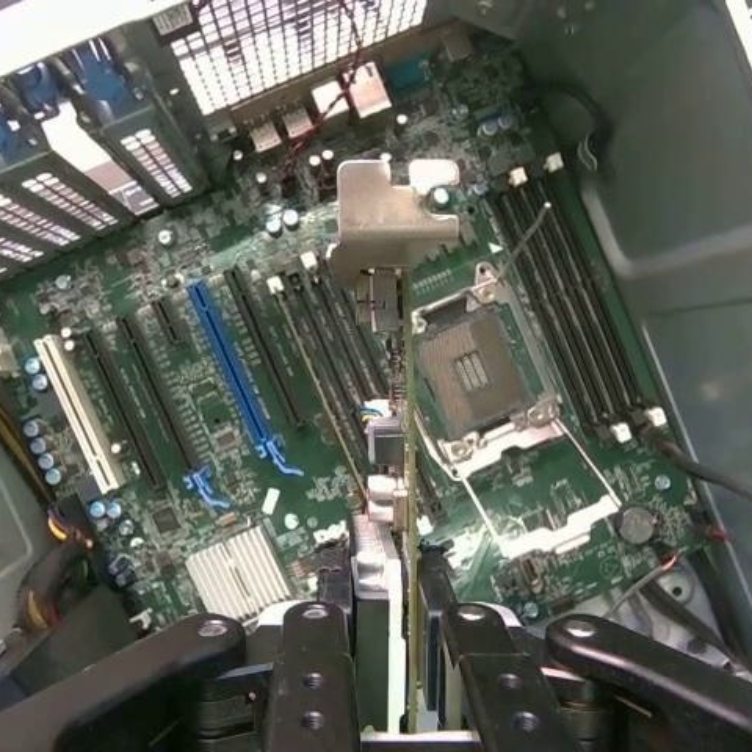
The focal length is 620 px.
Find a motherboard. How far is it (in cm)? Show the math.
Pixel: (202, 376)
Endpoints: (89, 514), (609, 277)
Size in pixels = √((609 - 89)² + (514 - 277)²) = 571 px
Real size ≈ 30.5 cm
Distance from the camera = focal length · real size / size in pixels = 620 · 30.5 / 571 = 33.1 cm
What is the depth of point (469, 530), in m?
0.33
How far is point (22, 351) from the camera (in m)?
0.32
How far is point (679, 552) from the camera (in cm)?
34.2
